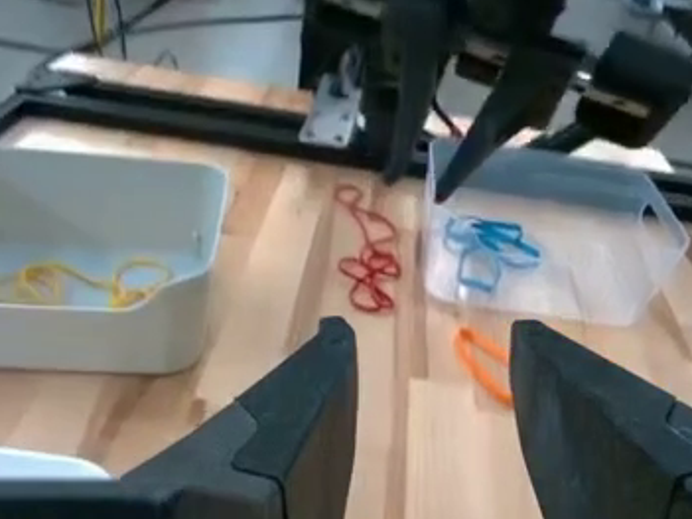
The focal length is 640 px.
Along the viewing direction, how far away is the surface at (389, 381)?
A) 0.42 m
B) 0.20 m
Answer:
A)
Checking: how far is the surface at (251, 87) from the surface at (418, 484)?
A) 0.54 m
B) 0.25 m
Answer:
A)
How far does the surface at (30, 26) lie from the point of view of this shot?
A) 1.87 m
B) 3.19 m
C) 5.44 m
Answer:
B)
